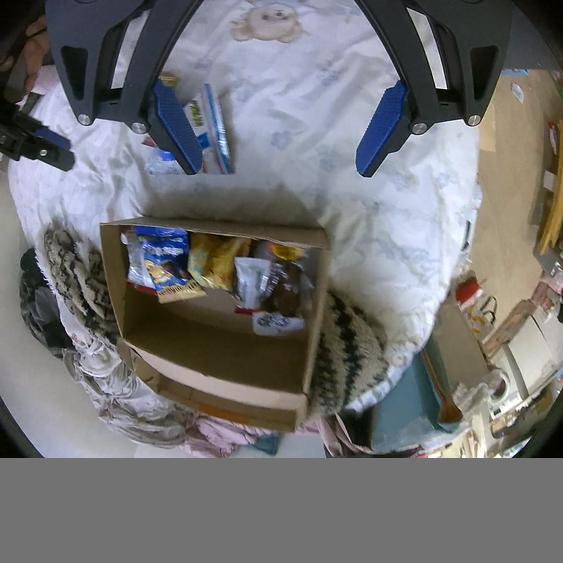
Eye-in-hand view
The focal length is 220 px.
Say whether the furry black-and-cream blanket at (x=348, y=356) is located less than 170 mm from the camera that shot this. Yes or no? No
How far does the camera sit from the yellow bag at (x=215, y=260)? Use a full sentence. The yellow bag at (x=215, y=260) sits 236 mm from the camera.
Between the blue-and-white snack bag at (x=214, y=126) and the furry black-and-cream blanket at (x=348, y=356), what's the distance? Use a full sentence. A string stretched from the blue-and-white snack bag at (x=214, y=126) to the furry black-and-cream blanket at (x=348, y=356) would measure 333 mm.
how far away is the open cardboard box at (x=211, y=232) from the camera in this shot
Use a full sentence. The open cardboard box at (x=211, y=232) appears at a camera distance of 184 mm.
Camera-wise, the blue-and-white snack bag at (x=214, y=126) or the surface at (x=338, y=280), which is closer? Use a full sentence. Of the two, the blue-and-white snack bag at (x=214, y=126) and the surface at (x=338, y=280), the one nearest the camera is the blue-and-white snack bag at (x=214, y=126).
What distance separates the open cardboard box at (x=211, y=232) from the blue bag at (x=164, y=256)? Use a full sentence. A straight line from the open cardboard box at (x=211, y=232) to the blue bag at (x=164, y=256) would be 81 mm long.
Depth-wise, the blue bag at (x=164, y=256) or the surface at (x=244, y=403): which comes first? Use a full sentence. Looking at the blue bag at (x=164, y=256) and the surface at (x=244, y=403), the camera sits closer to the blue bag at (x=164, y=256).
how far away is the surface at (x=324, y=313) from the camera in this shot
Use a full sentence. Seen from the camera, the surface at (x=324, y=313) lies at a depth of 270 mm.
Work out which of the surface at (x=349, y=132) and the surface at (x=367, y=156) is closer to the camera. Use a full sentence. Between the surface at (x=349, y=132) and the surface at (x=367, y=156), the one closer to the camera is the surface at (x=367, y=156).
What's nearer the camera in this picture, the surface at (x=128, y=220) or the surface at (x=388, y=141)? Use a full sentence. Checking the surface at (x=128, y=220) against the surface at (x=388, y=141), the one with less depth is the surface at (x=388, y=141).
